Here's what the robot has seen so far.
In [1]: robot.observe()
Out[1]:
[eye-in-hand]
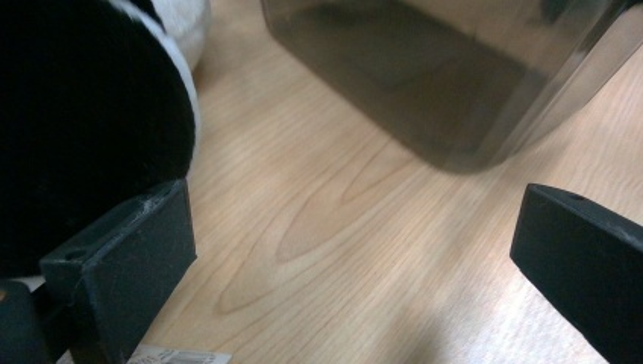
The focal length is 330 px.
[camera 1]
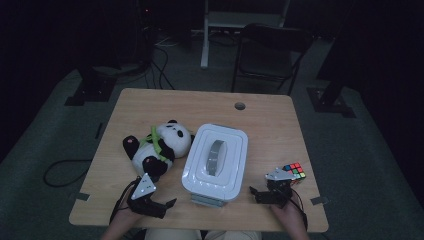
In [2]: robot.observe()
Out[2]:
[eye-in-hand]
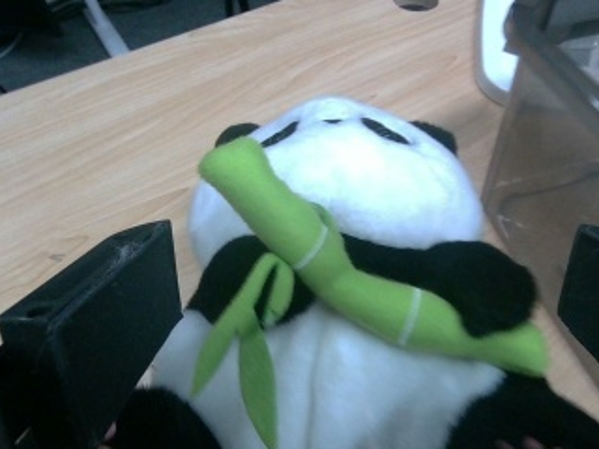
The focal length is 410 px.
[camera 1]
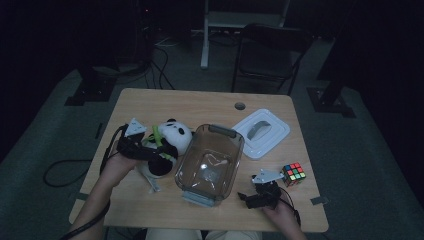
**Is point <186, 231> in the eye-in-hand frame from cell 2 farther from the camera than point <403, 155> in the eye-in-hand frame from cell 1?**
Yes.

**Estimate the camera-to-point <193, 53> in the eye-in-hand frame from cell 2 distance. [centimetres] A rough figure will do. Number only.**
40

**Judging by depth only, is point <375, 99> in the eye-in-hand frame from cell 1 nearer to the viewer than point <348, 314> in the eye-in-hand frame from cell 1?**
No.

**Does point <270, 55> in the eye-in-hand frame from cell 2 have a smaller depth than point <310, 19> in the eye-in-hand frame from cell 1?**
No.

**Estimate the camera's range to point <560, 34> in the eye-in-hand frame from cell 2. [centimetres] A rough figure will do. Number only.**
19

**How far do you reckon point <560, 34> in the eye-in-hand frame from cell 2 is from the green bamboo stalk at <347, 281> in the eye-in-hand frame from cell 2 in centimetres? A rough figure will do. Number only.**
17

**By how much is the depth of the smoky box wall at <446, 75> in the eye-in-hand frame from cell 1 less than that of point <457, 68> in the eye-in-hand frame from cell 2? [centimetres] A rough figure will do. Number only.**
24

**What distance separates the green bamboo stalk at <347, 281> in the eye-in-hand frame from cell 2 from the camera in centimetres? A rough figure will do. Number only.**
13

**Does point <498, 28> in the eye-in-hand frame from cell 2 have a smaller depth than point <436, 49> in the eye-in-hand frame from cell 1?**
No.

